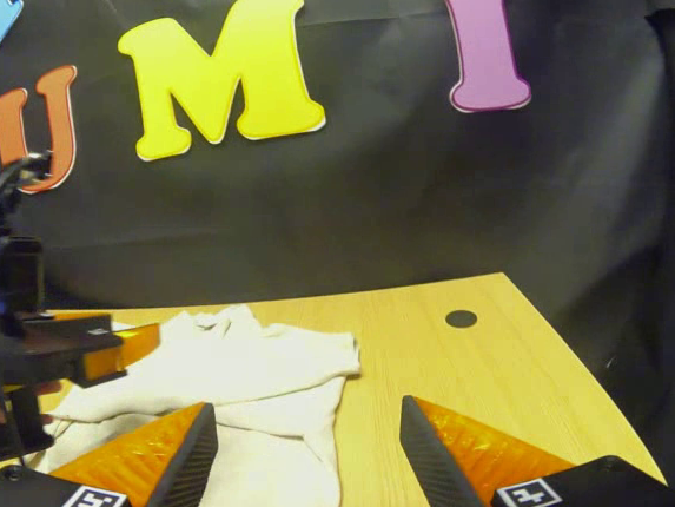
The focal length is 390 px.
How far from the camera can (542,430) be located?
339mm

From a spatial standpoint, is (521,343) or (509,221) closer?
(521,343)

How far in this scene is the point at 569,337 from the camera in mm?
714

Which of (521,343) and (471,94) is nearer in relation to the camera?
(521,343)

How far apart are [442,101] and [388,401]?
52.8 cm

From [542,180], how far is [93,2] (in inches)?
39.06

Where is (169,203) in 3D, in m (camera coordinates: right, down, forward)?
(-0.321, -0.108, 0.666)

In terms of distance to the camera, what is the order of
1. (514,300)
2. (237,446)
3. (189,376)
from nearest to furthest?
1. (237,446)
2. (189,376)
3. (514,300)

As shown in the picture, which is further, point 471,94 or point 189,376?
point 471,94

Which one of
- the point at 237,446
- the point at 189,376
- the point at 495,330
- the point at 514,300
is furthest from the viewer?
the point at 514,300

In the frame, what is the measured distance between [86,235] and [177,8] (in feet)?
1.867

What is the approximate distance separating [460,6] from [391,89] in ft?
0.739

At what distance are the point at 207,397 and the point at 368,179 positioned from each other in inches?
18.35

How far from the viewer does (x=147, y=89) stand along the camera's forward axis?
0.569 meters

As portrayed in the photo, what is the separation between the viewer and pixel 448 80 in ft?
1.831

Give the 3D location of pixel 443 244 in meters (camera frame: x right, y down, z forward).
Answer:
(0.202, -0.018, 0.699)

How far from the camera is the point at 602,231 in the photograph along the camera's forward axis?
2.089 feet

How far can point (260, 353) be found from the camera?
1.766ft

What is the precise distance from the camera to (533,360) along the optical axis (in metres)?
0.463

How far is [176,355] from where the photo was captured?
1.812 ft

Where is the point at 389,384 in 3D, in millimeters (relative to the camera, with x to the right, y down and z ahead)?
(71, 196, 469)

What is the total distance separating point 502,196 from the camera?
65.0 cm

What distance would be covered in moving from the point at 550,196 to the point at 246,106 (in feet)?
1.932
